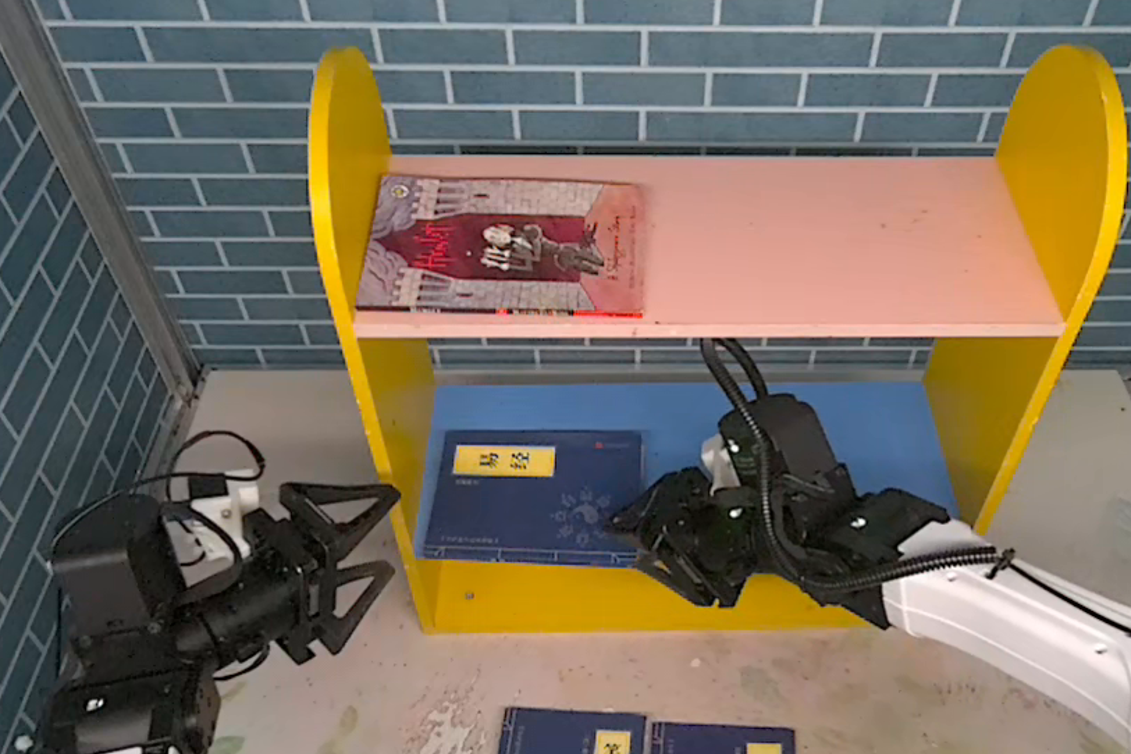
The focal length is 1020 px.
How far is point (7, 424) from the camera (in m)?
0.936
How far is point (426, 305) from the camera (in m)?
0.704
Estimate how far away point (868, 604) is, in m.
0.647
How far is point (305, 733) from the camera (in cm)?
94.8
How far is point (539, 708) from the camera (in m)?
0.967
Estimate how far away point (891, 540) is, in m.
0.632
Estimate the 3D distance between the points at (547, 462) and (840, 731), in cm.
36.9
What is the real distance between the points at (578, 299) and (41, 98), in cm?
64.0
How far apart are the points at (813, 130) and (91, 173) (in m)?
0.738
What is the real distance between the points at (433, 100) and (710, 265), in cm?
42.8
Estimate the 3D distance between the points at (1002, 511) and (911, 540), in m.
0.272
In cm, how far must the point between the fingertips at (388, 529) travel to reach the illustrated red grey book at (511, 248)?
22.5
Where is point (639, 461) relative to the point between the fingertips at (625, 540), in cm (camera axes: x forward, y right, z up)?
8.1, 1.2, 6.7
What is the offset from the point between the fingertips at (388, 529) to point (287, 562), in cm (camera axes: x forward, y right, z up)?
-10.4, -4.0, -1.5
